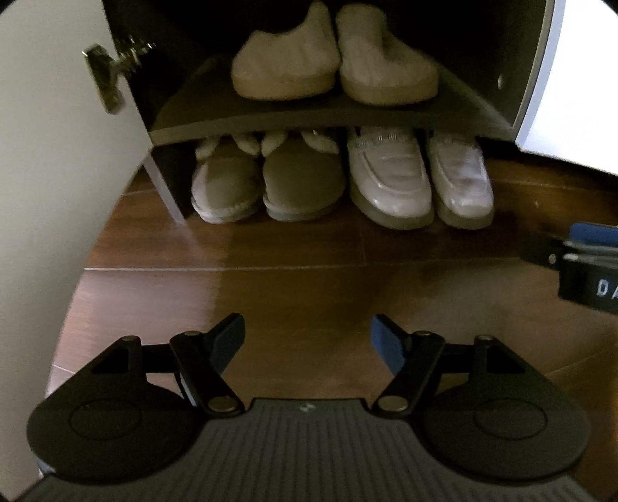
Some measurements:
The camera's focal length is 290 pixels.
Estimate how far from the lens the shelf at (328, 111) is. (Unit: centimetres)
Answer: 24.6 cm
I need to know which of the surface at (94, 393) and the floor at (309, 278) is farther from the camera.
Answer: The floor at (309, 278)
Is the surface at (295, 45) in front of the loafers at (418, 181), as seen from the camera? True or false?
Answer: True
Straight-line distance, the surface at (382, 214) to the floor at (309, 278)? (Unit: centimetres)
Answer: 11.0 cm
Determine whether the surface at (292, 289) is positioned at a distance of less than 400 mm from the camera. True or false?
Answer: True
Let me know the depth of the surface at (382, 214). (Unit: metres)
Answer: 0.316 m
